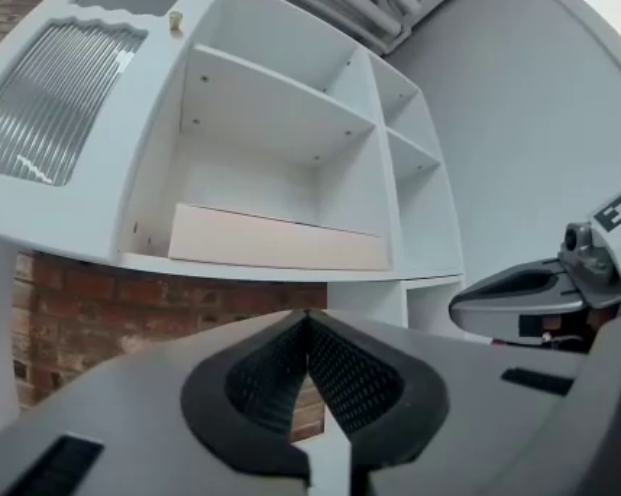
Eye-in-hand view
From the camera's viewpoint, the farther of the spot at pixel [175, 130] and the spot at pixel [475, 31] is the spot at pixel [475, 31].
Straight-line distance, the spot at pixel [258, 142] to the spot at pixel [207, 177]: 15cm.
In this image, the depth of the spot at pixel [258, 142] is roughly 47cm.
